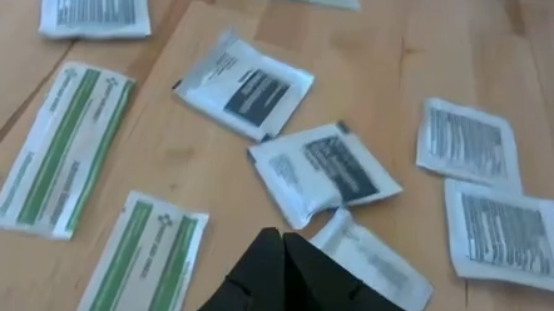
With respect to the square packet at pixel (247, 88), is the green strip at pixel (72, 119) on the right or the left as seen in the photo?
left
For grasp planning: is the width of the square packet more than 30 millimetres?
yes
